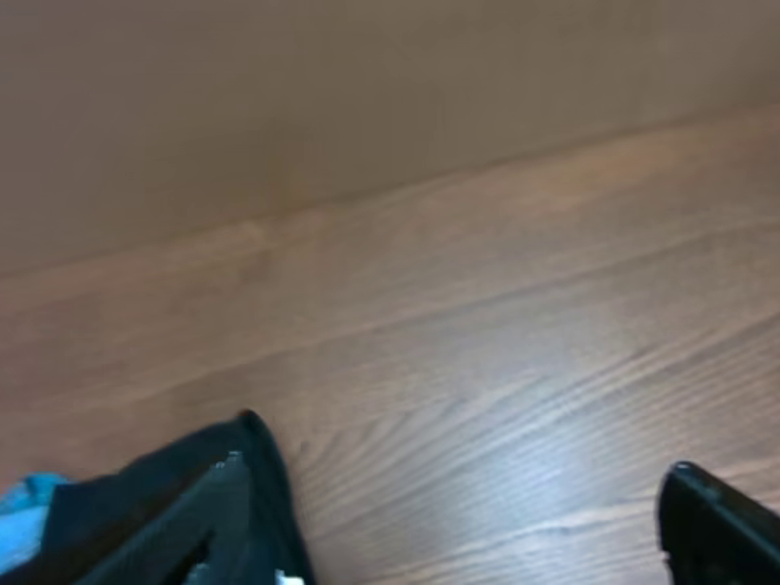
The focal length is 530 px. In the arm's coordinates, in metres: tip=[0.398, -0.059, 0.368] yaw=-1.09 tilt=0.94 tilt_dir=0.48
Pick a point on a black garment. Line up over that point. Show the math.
Black garment: at (190, 489)
Going straight down, the gripper lands at: (455, 552)
Error right in the picture ~ -0.037 m
Error up in the picture ~ -0.004 m
Picture right, in the arm's axes = (cos(yaw), sin(yaw)) = (cos(-1.09), sin(-1.09)) = (0.462, -0.887)
Picture up, in the arm's axes = (-sin(yaw), cos(yaw)) = (0.887, 0.462)
Move = error right * picture right + error up * picture up = -0.037 * (0.462, -0.887) + (-0.004) * (0.887, 0.462) = (-0.021, 0.031) m
New position = tip + move = (0.398, -0.059) + (-0.021, 0.031) = (0.377, -0.028) m
Length of the move = sqrt((-0.021)**2 + 0.031**2) = 0.037 m
Lined up to begin with (within 0.02 m)? 0.037 >= 0.02, so no
